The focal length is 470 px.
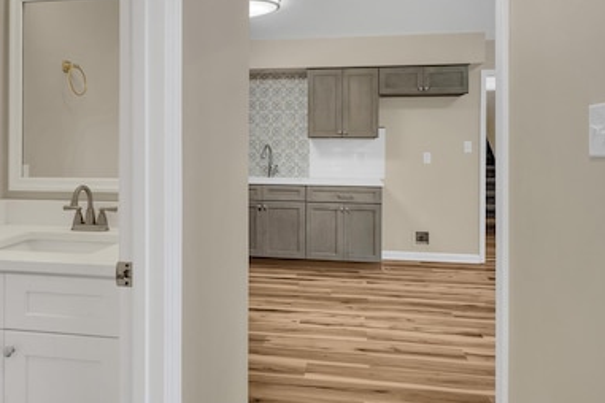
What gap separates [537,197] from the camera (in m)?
1.51

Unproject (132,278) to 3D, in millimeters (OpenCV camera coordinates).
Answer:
(-400, 176, 1091)

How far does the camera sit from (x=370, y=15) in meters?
4.04

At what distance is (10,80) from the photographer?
1879 millimetres

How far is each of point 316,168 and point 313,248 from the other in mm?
934

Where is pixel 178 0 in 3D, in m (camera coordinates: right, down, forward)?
(-0.30, -0.48, 1.06)

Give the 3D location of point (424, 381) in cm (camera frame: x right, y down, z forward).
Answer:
(61, 90, 255)

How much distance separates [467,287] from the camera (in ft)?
13.8

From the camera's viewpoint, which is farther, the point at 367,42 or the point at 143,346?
the point at 367,42

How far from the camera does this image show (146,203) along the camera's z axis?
3.47 ft

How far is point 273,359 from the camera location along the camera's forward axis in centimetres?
273

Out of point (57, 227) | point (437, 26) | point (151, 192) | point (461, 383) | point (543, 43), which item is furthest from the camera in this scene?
point (437, 26)

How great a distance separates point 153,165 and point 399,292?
130 inches

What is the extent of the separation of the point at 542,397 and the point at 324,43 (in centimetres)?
399

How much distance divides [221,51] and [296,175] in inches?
151

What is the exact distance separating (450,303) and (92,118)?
9.73 ft

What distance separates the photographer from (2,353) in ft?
4.57

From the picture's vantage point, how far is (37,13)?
186 centimetres

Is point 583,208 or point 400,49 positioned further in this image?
point 400,49

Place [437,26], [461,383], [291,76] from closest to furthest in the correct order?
[461,383]
[437,26]
[291,76]

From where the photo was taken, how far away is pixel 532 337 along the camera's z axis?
159 cm

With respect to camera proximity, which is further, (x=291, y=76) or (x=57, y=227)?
(x=291, y=76)

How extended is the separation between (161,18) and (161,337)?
73cm
